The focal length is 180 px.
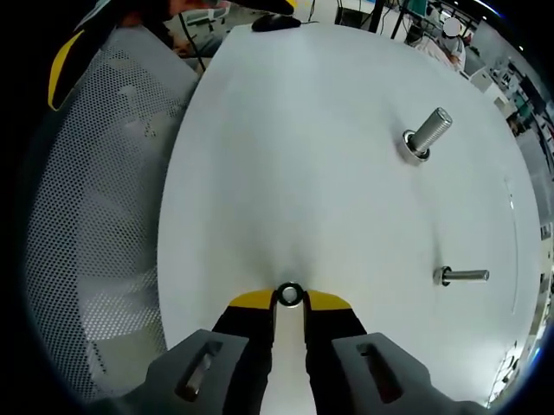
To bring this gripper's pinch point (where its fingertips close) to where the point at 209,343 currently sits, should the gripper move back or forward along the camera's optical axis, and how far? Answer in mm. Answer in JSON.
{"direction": "back", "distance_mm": 75}

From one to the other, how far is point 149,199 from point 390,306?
0.791 feet

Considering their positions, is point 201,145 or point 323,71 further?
point 323,71

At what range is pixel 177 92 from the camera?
0.17m

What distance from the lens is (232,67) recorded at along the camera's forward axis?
19.2 centimetres

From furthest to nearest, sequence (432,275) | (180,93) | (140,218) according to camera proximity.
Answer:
1. (180,93)
2. (140,218)
3. (432,275)

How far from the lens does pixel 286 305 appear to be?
0.379 ft

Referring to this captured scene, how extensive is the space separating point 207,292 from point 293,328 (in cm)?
6.9

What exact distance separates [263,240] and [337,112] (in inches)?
5.60

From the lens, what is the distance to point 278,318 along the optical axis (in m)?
0.11

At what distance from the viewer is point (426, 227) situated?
12.8cm

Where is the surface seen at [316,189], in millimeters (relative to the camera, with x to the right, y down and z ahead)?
(25, -16, 139)

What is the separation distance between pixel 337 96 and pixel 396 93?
9.9cm

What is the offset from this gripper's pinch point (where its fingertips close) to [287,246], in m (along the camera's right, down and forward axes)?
(-0.001, -0.037, 0.003)

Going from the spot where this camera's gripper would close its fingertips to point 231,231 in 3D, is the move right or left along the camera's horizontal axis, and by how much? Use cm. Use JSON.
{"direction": "left", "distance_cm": 4.2}

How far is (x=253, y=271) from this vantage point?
124 mm

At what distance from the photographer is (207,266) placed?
12.5 cm

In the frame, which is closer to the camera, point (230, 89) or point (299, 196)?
point (299, 196)

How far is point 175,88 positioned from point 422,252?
0.33 m

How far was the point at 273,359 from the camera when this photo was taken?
0.10m

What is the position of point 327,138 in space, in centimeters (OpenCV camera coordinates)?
(3.9, -6.5, 15.2)

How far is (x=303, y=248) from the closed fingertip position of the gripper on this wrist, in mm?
37

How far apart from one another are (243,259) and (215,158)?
0.09 metres

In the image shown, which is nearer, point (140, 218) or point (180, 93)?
point (140, 218)

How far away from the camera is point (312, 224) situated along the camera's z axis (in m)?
0.13

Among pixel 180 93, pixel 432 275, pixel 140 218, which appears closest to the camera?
pixel 432 275

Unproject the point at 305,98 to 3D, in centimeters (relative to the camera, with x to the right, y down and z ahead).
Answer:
(2.4, -12.0, 16.7)
